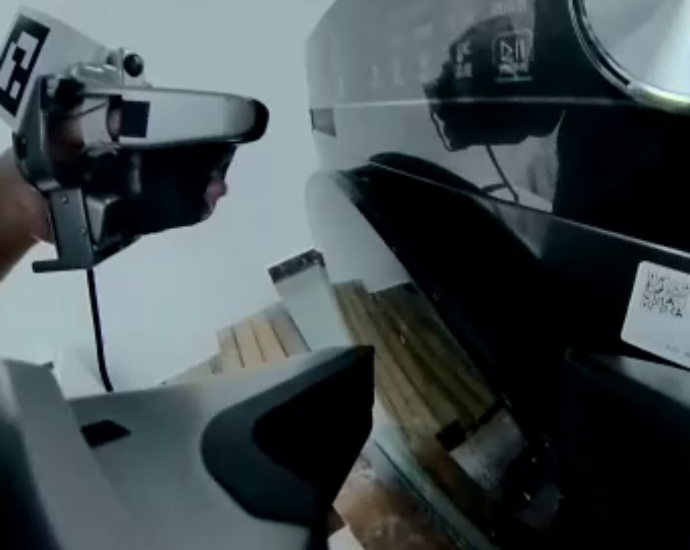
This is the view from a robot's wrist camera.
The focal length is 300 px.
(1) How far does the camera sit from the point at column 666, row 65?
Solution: 2.8 cm
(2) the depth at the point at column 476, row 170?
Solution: 11.6 cm
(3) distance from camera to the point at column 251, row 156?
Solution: 136.6 cm
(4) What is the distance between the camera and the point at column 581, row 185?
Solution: 7.2 cm
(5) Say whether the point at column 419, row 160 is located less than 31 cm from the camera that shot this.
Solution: yes
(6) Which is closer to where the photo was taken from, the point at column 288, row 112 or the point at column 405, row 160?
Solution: the point at column 405, row 160
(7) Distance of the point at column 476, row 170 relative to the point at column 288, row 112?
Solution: 142.6 cm
